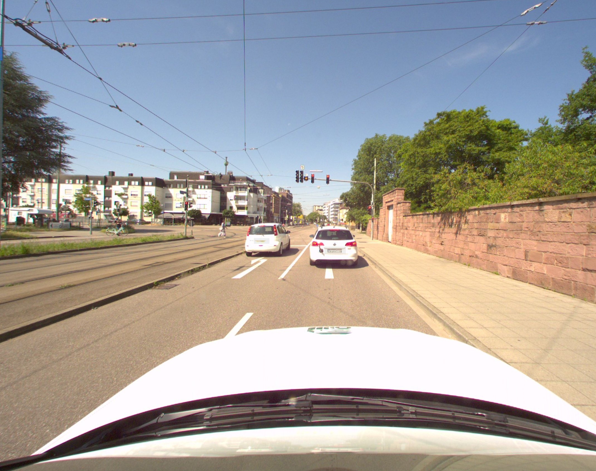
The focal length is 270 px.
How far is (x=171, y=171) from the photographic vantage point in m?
82.5

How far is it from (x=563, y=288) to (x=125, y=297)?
899cm

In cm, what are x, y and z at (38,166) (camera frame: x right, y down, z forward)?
(-2877, -777, 3321)

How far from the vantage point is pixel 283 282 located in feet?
23.9

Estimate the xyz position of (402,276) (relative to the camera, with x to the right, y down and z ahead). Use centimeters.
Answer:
(283, 108, 698)

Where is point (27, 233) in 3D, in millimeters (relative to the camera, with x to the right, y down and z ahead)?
(-19846, -255, 22226)

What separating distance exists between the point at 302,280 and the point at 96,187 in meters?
89.8

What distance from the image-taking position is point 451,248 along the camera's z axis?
9691mm

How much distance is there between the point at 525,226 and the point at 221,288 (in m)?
7.39

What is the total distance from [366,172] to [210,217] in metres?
54.0

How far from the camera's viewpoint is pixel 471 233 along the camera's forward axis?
8205mm

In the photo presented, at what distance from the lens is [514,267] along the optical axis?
20.5ft

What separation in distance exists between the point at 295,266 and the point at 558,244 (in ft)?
23.8

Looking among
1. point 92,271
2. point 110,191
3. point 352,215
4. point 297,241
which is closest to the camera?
point 92,271

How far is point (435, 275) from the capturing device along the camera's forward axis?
6.96 meters

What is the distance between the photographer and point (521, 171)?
8.30 metres

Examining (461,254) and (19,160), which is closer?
(461,254)

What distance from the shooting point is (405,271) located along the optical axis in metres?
7.77

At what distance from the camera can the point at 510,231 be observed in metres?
6.38

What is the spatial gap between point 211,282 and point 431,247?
9.29 metres

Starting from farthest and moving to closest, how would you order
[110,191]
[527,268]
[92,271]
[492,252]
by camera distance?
1. [110,191]
2. [92,271]
3. [492,252]
4. [527,268]

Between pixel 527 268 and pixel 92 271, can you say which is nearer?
pixel 527 268

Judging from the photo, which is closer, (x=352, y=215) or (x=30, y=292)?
(x=30, y=292)
